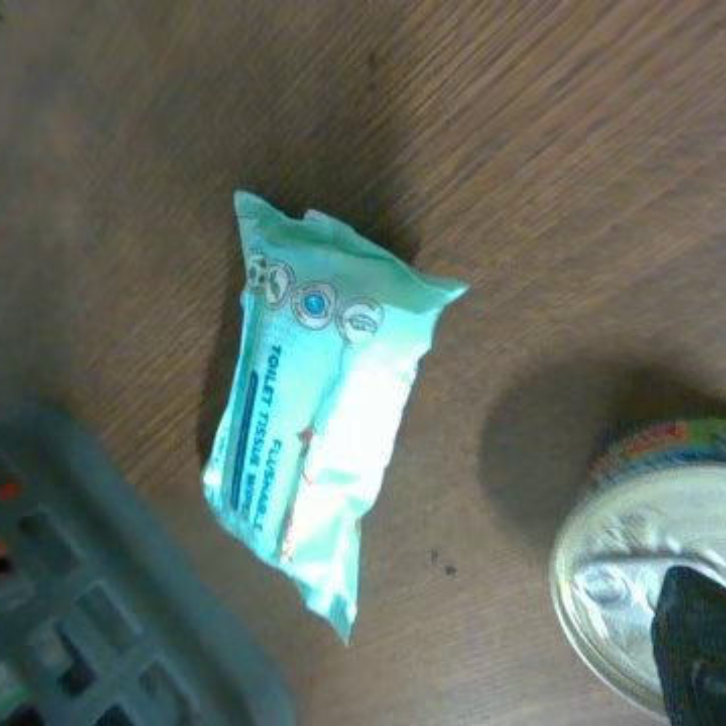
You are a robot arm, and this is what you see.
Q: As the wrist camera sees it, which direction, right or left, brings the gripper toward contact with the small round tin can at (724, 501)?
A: right
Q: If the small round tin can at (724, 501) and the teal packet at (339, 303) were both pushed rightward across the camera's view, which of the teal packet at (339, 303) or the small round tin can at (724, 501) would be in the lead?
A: the small round tin can
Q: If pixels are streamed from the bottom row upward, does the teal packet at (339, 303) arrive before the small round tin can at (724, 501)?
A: no
